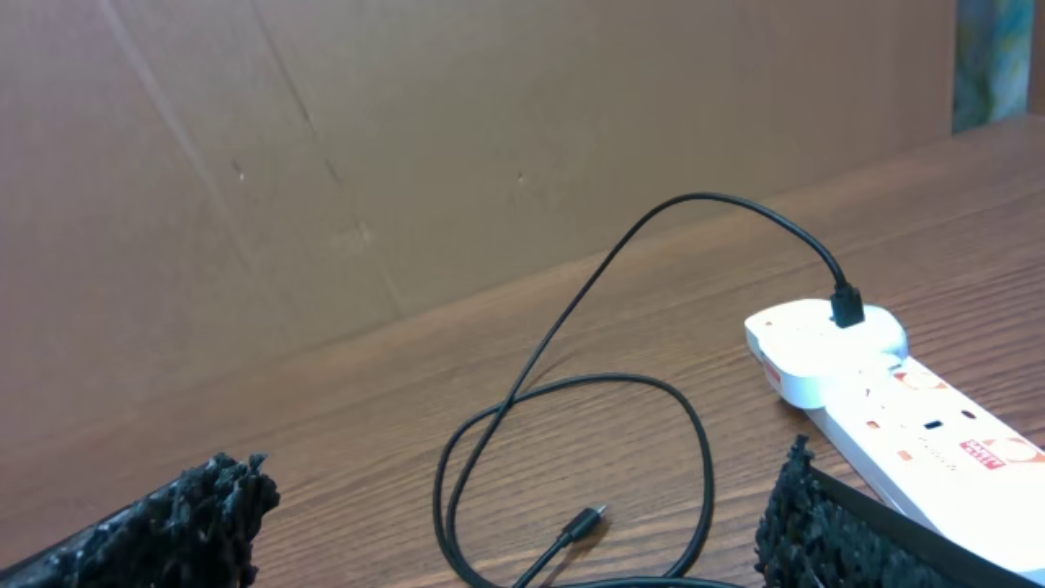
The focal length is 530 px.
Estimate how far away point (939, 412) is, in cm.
26.0
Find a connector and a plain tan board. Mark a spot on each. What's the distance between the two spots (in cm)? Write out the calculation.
Connector: pixel (846, 302), depth ≈ 28.7 cm
Plain tan board: pixel (520, 116), depth ≈ 56.9 cm
Gap across the image ≈ 26.3 cm
Depth gap = 56.9 − 28.7 = 28.2 cm
Total distance = √(gap across the image² + depth gap²) = √(26.3² + 28.2²) = 38.6 cm
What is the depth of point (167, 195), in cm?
59.4
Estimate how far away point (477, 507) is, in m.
0.344
